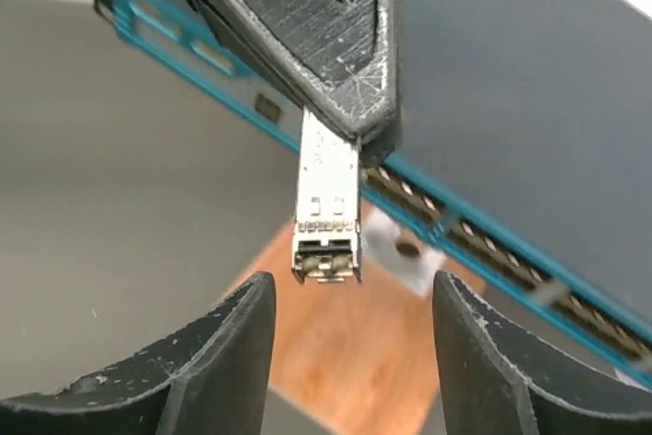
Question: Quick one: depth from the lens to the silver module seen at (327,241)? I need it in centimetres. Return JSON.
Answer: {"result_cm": 11.3}

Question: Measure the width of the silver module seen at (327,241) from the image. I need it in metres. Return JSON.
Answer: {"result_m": 0.014}

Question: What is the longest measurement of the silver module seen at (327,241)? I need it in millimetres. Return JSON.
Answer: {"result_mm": 36}

